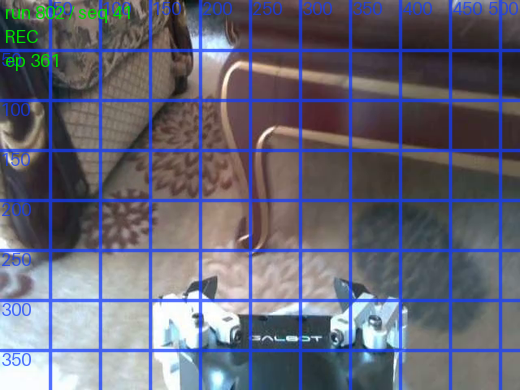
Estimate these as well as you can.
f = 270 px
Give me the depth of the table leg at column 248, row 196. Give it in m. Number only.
0.644
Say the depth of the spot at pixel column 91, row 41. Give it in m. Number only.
0.652
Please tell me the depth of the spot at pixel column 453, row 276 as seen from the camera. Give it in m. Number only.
0.738
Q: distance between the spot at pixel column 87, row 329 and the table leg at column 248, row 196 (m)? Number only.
0.437
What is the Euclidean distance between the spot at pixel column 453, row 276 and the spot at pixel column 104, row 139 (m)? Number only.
1.076
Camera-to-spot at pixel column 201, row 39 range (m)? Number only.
1.747
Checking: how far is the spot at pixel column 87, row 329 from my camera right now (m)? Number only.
0.600
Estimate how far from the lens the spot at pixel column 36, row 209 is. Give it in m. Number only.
0.599
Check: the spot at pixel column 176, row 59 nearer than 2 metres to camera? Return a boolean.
True
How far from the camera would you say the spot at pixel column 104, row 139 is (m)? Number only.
0.809
